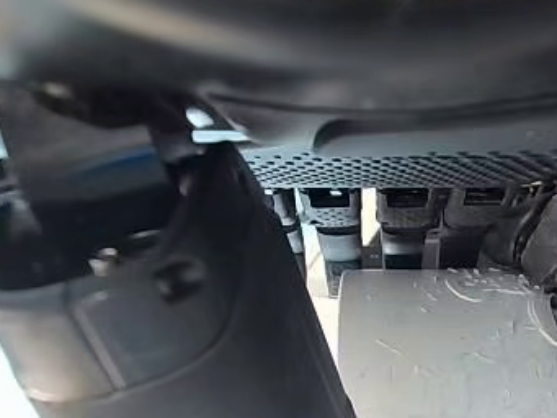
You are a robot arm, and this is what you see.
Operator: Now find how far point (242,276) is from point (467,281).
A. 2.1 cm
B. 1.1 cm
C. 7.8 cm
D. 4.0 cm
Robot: C
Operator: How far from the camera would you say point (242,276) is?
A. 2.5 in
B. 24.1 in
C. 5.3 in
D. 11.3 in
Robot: A
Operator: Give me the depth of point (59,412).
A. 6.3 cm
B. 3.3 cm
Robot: A
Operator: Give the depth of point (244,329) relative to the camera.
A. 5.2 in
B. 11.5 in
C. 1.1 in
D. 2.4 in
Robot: D
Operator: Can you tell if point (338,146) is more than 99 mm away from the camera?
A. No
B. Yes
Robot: A
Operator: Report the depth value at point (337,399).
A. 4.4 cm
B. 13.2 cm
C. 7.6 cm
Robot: C
